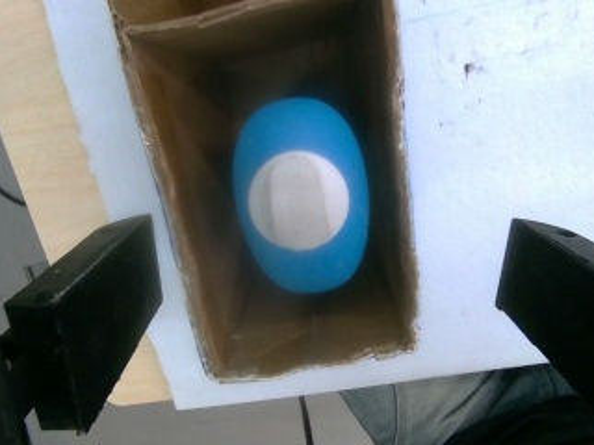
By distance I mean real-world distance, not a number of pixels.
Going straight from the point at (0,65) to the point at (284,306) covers 31.7 centimeters.
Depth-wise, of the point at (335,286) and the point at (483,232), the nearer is the point at (335,286).
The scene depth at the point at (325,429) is 114.0 centimeters.
